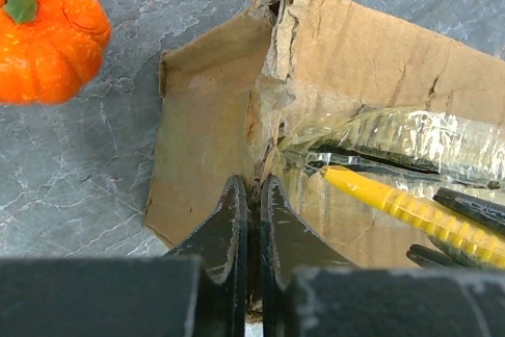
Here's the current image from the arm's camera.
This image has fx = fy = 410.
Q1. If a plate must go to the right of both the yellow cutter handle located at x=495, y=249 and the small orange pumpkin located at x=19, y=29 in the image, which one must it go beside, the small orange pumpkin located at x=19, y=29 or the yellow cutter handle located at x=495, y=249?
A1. the yellow cutter handle

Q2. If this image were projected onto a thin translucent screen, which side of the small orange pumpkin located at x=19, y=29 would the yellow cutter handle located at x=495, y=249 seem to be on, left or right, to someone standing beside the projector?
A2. right

